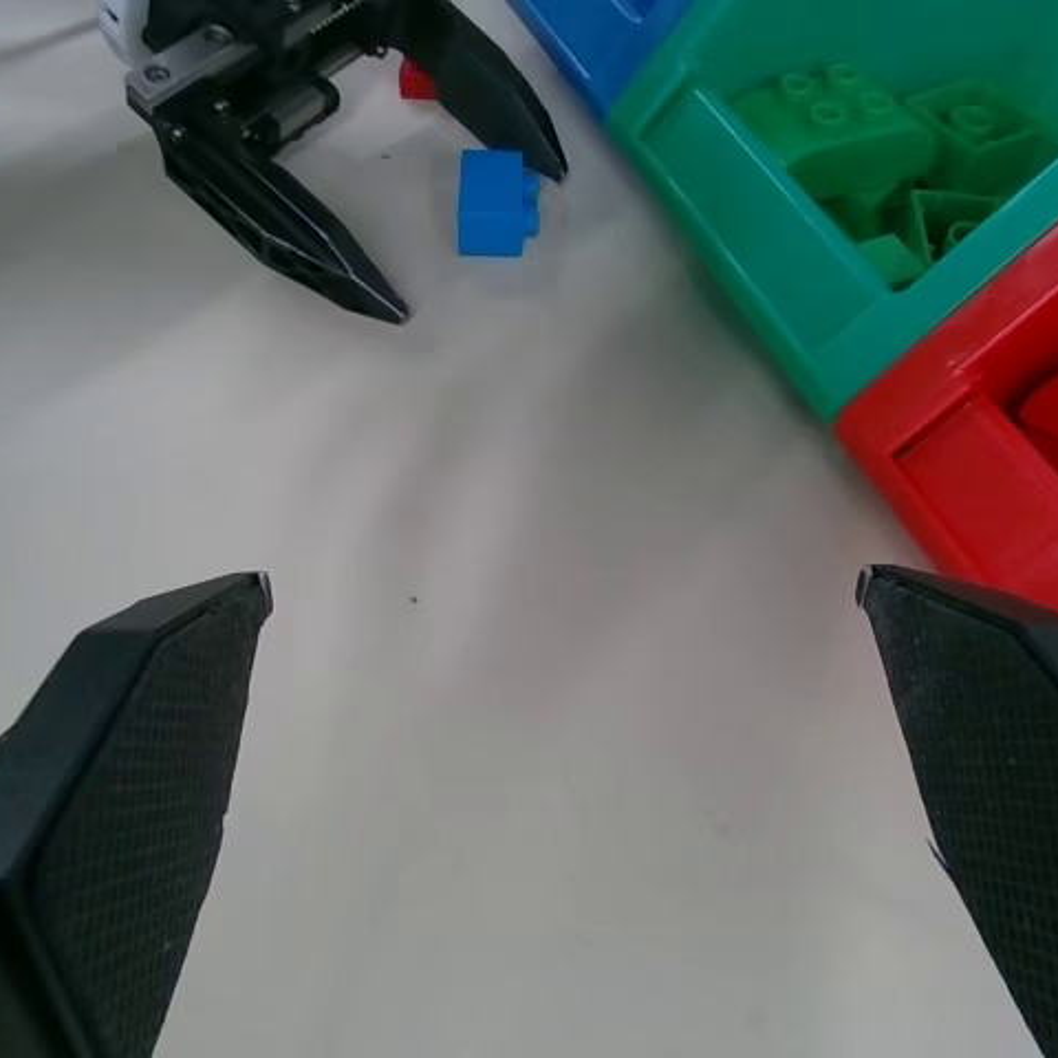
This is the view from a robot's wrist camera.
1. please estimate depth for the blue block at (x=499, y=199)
254 millimeters
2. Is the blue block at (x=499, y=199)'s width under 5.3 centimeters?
yes
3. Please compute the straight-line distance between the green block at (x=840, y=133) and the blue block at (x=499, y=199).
95 millimeters
